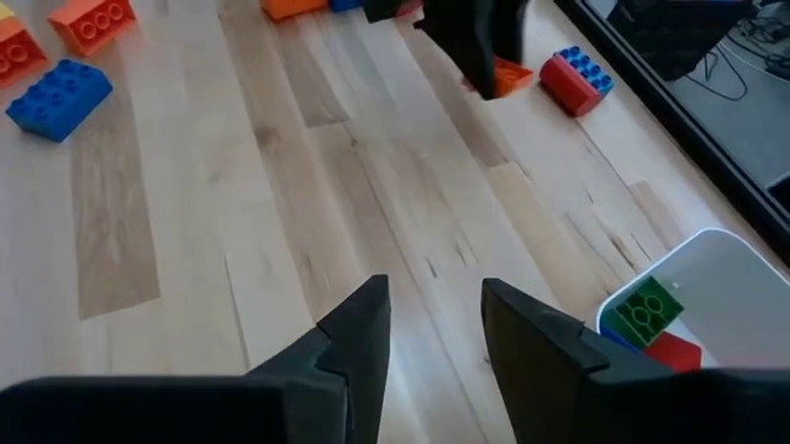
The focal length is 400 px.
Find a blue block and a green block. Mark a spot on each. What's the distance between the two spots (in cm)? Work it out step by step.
Blue block: pixel (56, 104), depth ≈ 29.7 cm
Green block: pixel (643, 315), depth ≈ 27.9 cm
Offset across the image ≈ 45.4 cm
Depth offset = 29.7 − 27.9 = 1.8 cm
Distance = √(offset across the image² + depth offset²) = √(45.4² + 1.8²) = 45.4 cm
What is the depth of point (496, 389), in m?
0.266
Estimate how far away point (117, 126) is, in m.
0.321
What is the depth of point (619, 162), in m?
0.387
